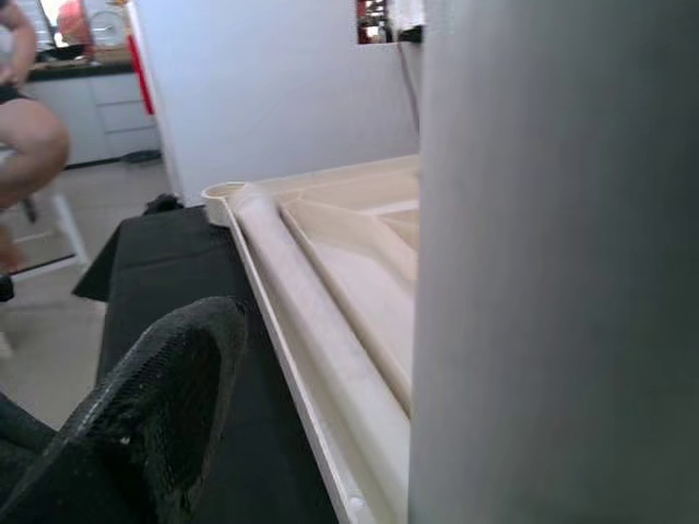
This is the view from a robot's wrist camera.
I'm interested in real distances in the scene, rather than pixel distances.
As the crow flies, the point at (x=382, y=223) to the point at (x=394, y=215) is 0.7 inches.
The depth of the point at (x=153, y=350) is 2.8 inches.
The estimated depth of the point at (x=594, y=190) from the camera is 2.9 inches.
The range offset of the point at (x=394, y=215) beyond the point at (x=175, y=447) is 11.7 inches.
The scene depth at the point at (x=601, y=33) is 2.8 inches.
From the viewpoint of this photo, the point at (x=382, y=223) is 13.8 inches away.
